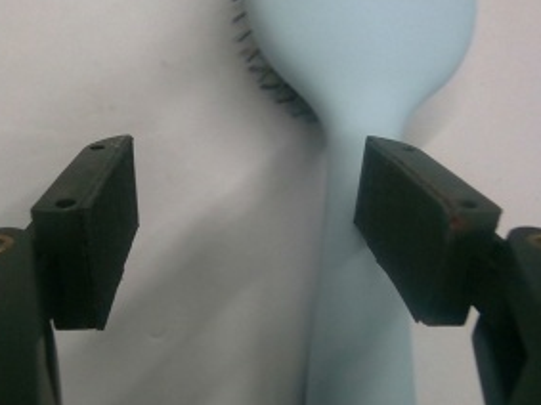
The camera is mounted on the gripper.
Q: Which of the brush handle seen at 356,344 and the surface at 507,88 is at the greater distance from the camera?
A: surface at 507,88
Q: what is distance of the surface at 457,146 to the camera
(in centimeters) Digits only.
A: 15.7
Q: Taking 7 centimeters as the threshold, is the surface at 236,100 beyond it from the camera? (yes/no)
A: yes
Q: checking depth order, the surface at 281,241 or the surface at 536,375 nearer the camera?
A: surface at 536,375
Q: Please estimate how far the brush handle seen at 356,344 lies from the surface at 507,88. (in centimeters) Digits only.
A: 12.3
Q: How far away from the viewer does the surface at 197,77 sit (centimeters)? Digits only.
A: 13.8
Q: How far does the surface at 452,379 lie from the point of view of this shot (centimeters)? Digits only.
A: 14.0
